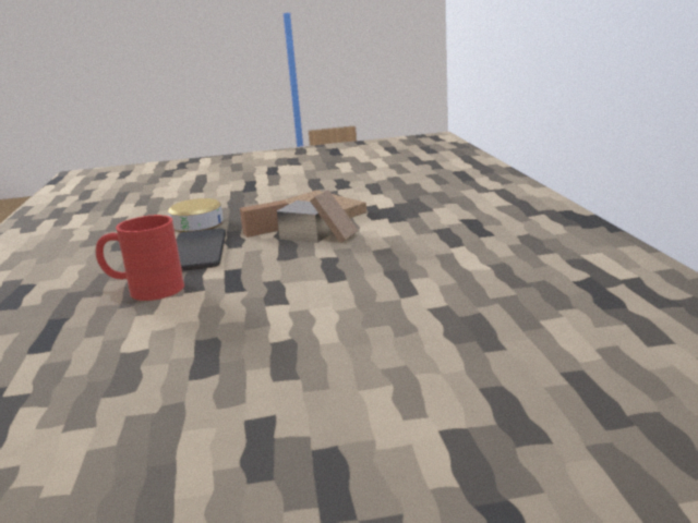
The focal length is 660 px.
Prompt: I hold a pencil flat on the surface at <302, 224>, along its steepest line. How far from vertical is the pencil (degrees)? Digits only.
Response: 0

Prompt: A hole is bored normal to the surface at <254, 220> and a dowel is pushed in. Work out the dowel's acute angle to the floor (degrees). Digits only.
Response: 0

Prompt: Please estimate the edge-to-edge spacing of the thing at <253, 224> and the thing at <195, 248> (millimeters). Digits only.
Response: 27

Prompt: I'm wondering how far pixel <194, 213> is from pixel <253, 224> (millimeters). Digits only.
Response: 105

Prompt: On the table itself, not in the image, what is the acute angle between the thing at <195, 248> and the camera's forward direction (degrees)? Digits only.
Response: 5

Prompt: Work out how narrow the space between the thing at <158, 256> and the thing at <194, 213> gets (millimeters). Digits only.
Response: 190

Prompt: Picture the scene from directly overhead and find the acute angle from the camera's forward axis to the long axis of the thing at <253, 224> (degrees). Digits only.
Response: 68

